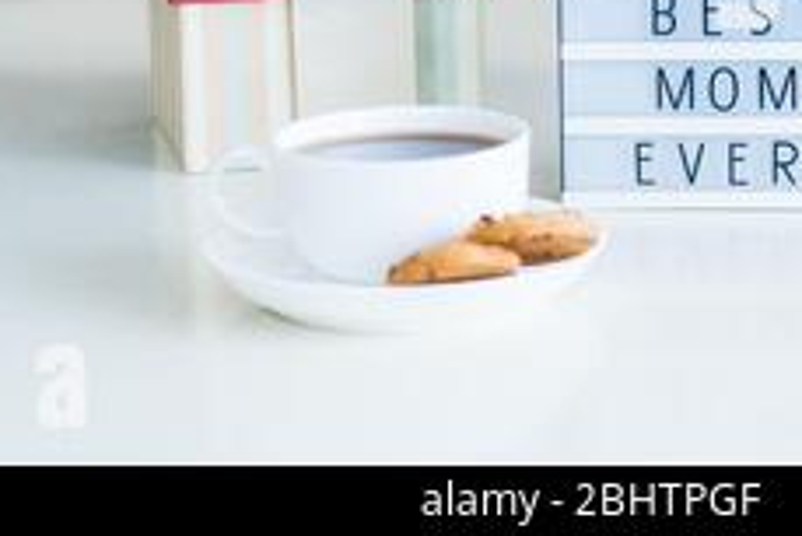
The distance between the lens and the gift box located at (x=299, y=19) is 169 cm.
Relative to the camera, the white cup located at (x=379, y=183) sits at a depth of 143 cm.
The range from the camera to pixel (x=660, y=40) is 159 cm.
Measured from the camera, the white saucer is 140 cm away.
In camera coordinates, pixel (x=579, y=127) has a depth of 159 cm.
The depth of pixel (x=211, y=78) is 168 cm.
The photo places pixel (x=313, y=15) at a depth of 170 cm.
